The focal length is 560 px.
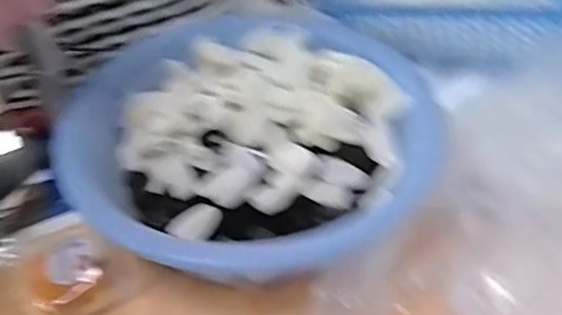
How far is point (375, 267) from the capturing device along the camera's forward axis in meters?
0.460

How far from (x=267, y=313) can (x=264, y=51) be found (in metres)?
0.317

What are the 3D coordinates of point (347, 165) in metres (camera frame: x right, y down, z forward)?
(0.063, 0.007, 0.551)

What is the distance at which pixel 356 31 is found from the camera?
0.635 meters

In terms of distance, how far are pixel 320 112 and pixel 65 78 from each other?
1.140ft

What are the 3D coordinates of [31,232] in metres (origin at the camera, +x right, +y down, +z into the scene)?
(-0.256, 0.077, 0.561)

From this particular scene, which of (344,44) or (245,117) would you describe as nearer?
(245,117)

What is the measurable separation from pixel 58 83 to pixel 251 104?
0.283m

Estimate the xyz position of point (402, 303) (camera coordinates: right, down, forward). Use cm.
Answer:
(9.4, 11.4, 44.6)

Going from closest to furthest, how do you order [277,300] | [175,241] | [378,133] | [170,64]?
1. [175,241]
2. [277,300]
3. [378,133]
4. [170,64]

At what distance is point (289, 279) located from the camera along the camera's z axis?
47.8 cm

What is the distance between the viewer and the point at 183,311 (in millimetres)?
493

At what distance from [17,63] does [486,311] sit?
574mm

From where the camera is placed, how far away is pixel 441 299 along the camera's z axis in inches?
17.39

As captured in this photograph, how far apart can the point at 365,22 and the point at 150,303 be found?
0.377 meters

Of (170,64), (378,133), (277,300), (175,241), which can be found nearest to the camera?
(175,241)

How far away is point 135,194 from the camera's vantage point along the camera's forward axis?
56.0 centimetres

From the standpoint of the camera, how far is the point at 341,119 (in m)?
0.558

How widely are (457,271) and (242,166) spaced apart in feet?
0.716

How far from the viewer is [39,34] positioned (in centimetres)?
64.7

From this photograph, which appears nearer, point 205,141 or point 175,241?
point 175,241

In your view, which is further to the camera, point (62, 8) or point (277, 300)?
point (62, 8)

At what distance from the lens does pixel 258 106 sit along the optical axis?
0.577 metres
